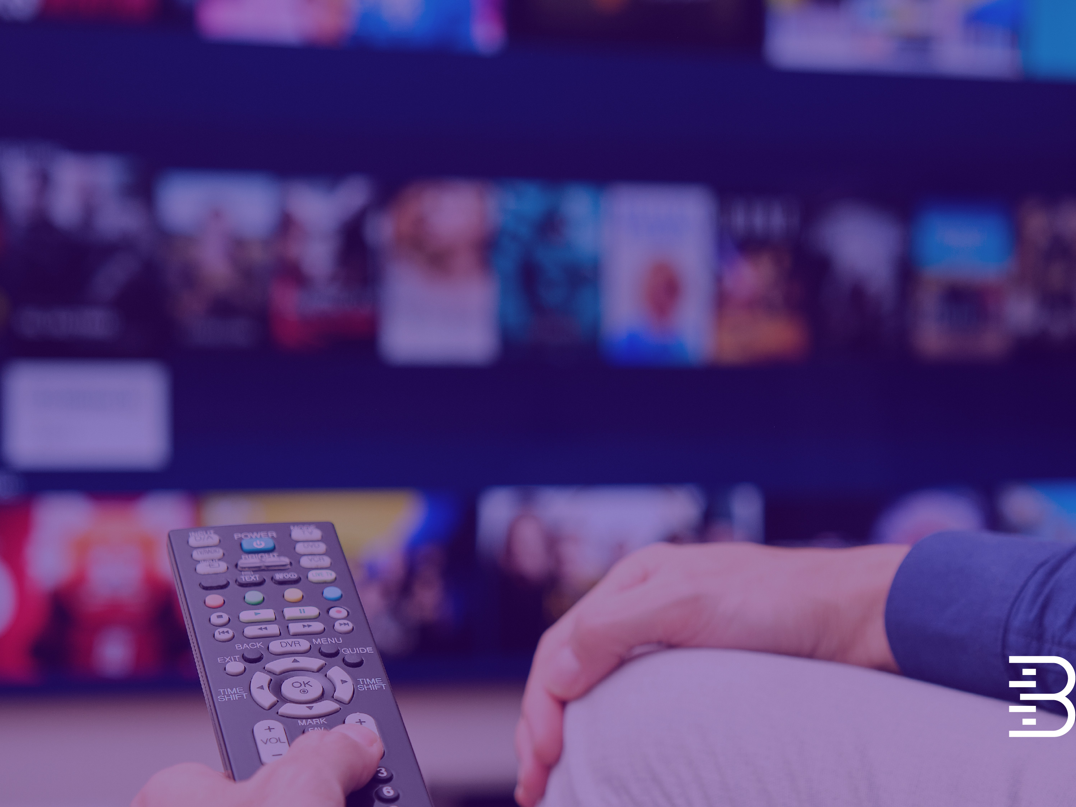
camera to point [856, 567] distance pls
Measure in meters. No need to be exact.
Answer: 0.55 m
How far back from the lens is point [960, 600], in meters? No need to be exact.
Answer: 0.51 m
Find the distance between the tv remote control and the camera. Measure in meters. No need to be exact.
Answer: 0.48 m
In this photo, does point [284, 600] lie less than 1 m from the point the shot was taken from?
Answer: yes
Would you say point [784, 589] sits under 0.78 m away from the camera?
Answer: yes
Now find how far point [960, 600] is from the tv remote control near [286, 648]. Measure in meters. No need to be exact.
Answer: 0.22 m
